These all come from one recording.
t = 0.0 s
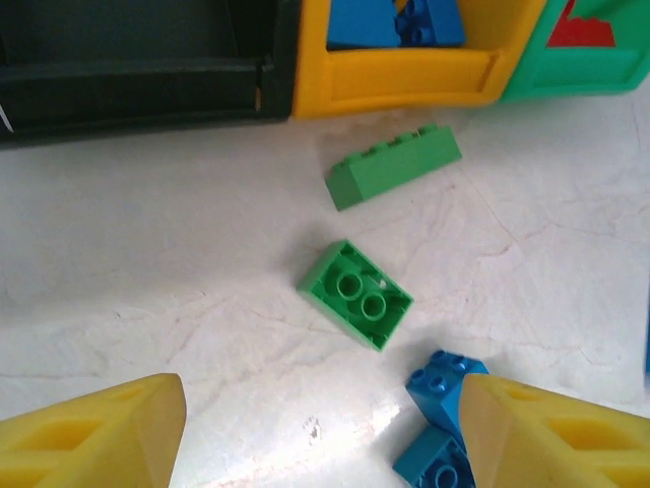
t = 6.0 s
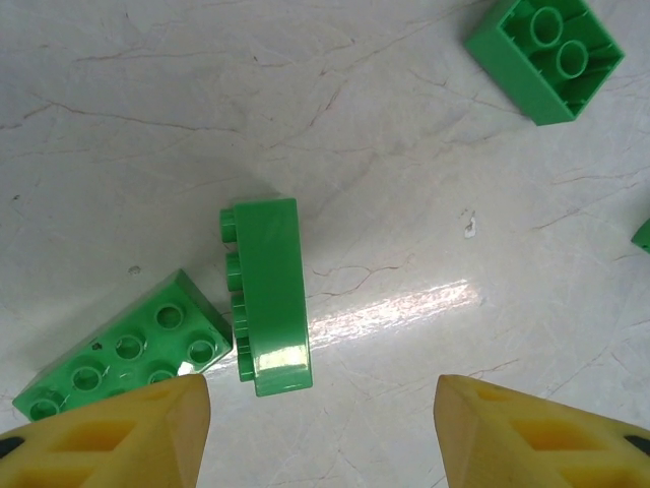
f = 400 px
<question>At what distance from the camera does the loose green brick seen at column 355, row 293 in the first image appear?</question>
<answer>19.1 cm</answer>
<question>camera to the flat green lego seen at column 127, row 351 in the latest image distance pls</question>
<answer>12.9 cm</answer>
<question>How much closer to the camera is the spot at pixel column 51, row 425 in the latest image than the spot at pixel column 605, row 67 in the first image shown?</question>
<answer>17.5 cm</answer>
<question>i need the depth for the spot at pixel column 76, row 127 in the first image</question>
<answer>14.7 cm</answer>
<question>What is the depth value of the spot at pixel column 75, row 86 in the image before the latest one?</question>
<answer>13.8 cm</answer>
